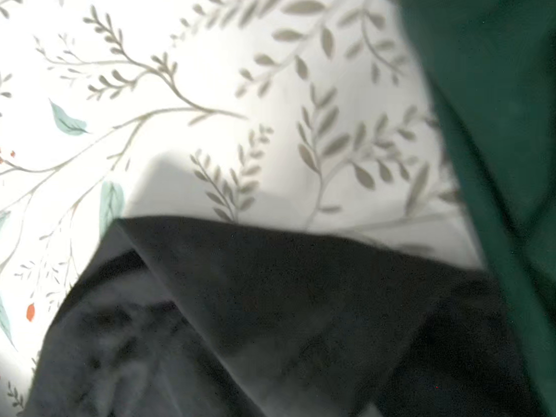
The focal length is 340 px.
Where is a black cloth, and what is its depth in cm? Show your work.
Position in the image: (242, 336)
Edge pixels: (32, 388), (528, 388)
Apparent size = 528 - 32 = 496 px
True size ~ 16.2 cm
Distance = focal length * true size / apparent size = 340 * 16.2 / 496 = 11.1 cm
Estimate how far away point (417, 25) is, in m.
0.097
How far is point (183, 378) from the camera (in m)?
0.133
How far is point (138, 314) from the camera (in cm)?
13.0
